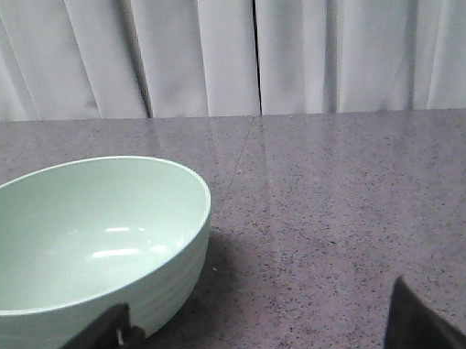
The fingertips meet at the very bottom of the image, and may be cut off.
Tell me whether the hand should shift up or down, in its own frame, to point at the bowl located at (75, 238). Down.
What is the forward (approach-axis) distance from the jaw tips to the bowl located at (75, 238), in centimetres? 27.9 cm.
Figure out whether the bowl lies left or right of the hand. Left.
